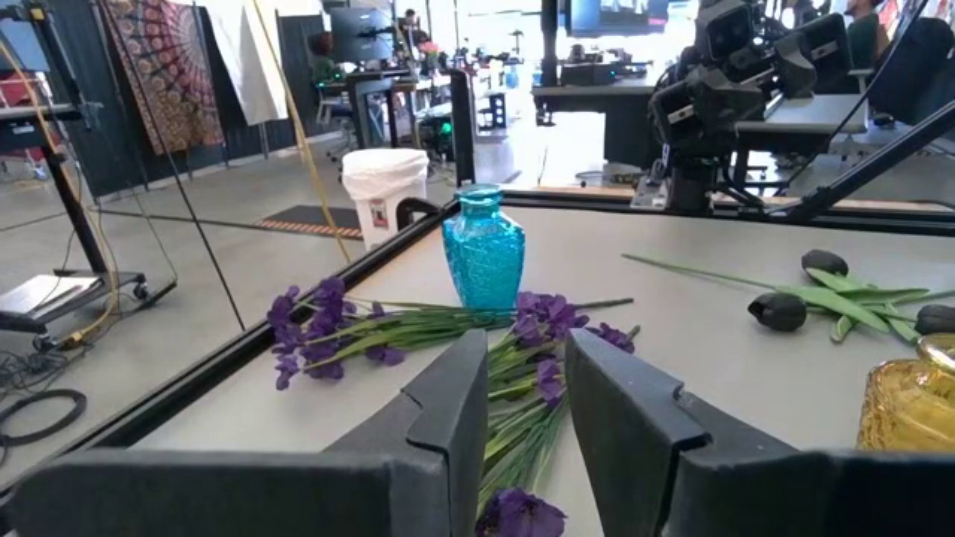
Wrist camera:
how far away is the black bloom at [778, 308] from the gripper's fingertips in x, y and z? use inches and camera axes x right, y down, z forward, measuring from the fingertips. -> (10.0, 0.5, 12.5)
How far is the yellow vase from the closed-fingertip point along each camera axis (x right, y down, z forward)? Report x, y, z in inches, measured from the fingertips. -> (7.9, 2.2, 5.0)
